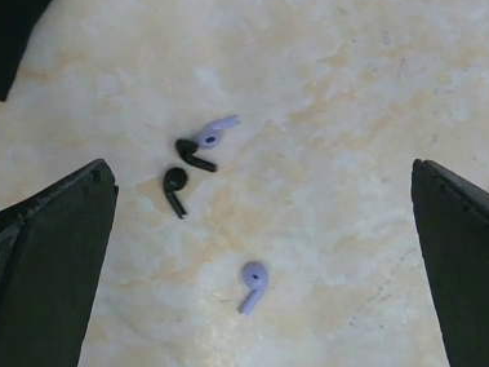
How far is the earbud seen at column 256, row 275 from where the picture was taken, in centimeters? Round it. Format: JSON
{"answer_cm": 33}
